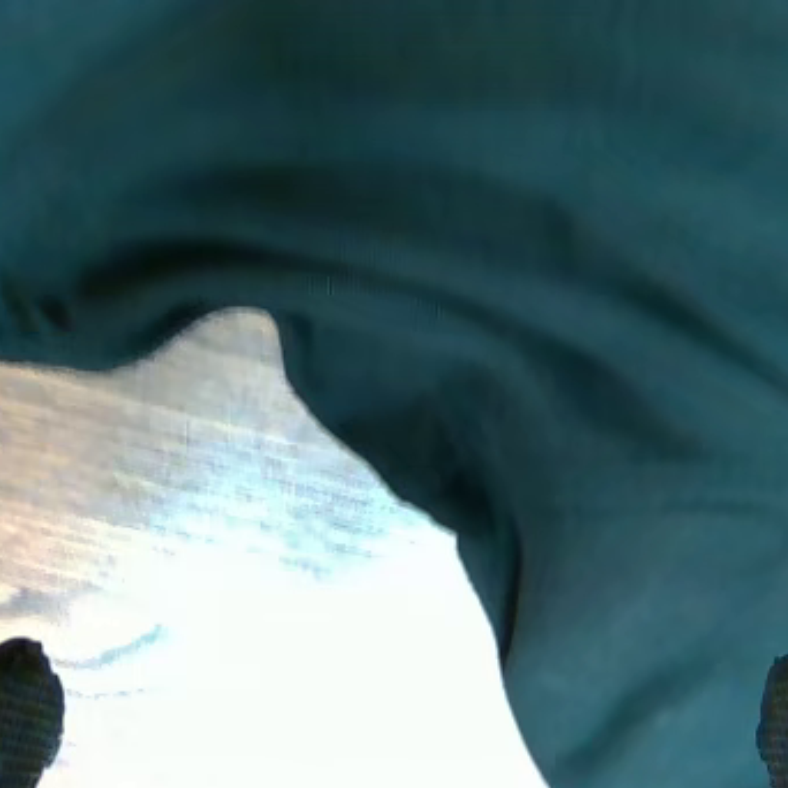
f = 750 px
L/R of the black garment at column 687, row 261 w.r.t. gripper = Right
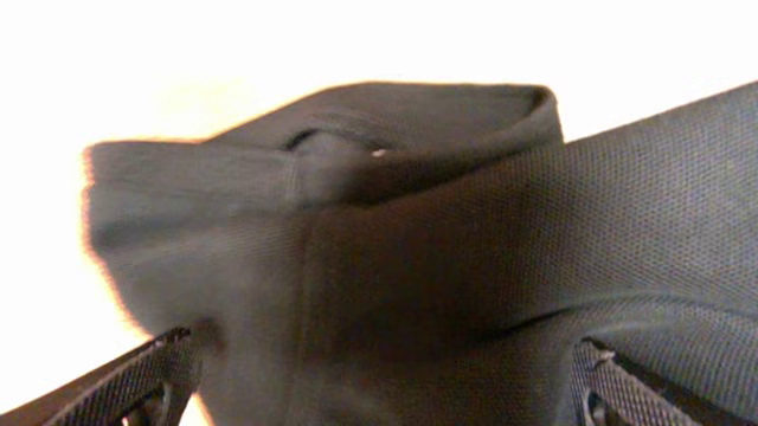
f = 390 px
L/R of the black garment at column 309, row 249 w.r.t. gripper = Left
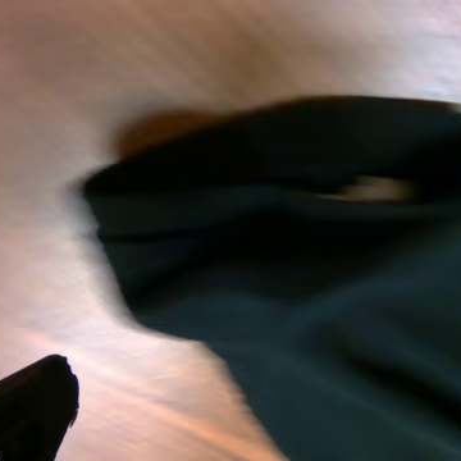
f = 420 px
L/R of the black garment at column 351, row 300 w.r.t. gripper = Right
